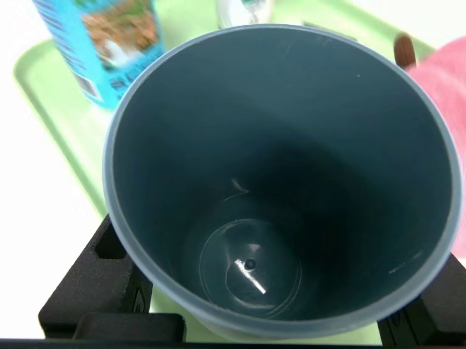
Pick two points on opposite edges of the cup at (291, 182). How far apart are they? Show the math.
Physical size ≈ 8.0 cm
Edges: (103, 182), (459, 182)
Size in the image = 459 − 103 = 356 px
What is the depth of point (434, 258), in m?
0.062
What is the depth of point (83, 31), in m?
0.159
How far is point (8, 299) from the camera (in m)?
0.172
